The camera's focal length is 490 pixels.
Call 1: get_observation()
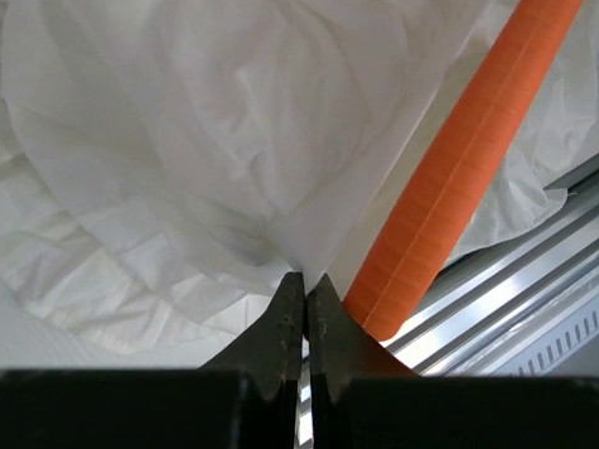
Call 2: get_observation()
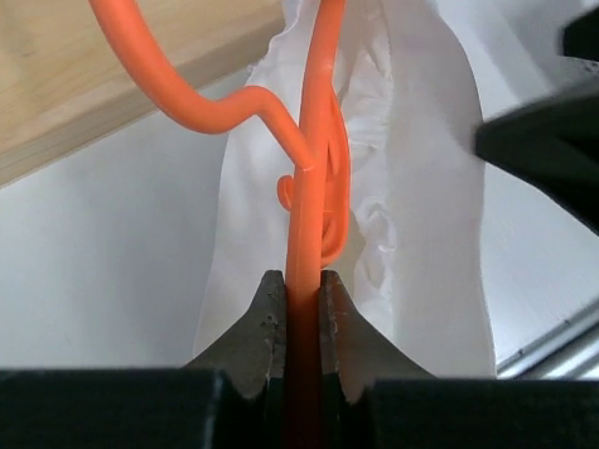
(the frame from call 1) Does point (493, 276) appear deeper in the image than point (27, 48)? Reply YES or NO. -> YES
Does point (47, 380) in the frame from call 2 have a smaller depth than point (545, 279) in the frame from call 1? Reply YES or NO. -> YES
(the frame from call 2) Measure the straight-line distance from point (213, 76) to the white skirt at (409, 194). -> 310 millimetres
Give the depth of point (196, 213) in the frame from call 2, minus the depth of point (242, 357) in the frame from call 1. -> 352 millimetres
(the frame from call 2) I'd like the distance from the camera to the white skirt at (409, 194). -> 196 millimetres
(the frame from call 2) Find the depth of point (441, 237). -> 193 millimetres
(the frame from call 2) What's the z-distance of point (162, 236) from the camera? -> 428 millimetres
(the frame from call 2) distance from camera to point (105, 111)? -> 409 millimetres
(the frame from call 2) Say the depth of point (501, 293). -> 449 millimetres
